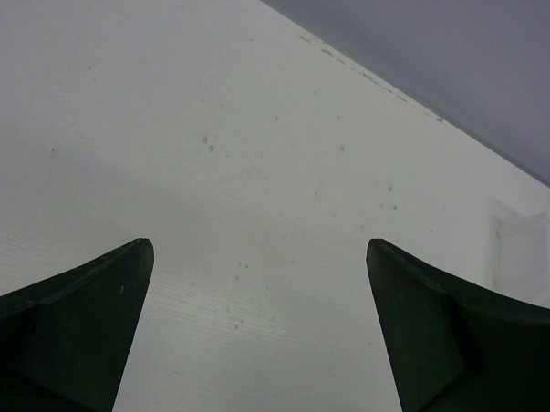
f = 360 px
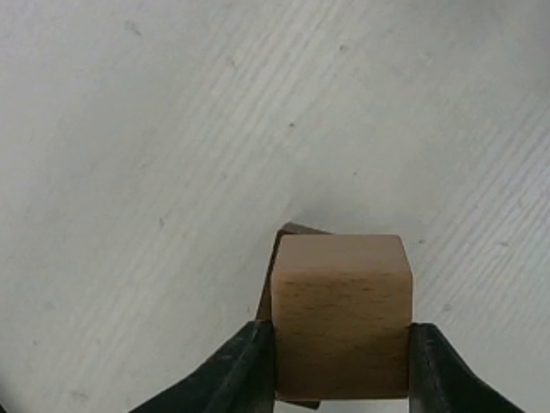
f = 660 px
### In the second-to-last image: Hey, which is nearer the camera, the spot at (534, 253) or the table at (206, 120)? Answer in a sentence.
The table at (206, 120) sits closer.

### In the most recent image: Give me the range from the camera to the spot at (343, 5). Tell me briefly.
10.1 in from the camera.

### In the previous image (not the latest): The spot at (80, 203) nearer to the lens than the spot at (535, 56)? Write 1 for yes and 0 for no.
1

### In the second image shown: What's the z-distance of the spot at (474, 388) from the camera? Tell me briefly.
Approximately 3.8 in.

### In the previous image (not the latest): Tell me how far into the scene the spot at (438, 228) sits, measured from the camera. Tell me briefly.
20.1 in from the camera.

